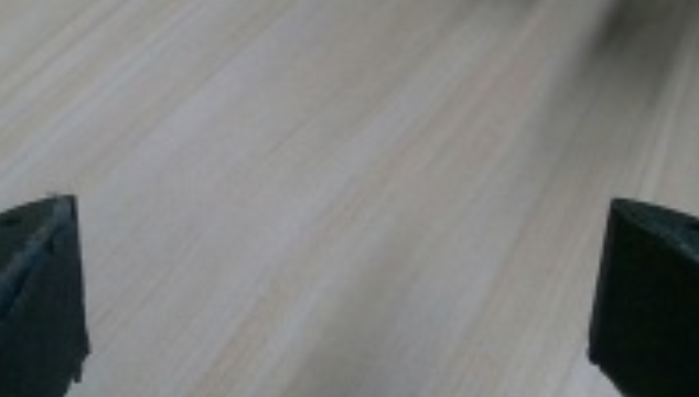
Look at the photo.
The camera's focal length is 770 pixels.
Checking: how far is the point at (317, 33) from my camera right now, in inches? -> 8.3 inches.
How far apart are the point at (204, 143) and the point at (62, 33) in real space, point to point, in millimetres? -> 47 millimetres.
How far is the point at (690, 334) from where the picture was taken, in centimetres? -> 8.6 centimetres.
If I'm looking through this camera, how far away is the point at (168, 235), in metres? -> 0.161 metres.
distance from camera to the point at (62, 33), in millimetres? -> 185 millimetres.
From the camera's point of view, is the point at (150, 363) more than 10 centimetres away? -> Yep.
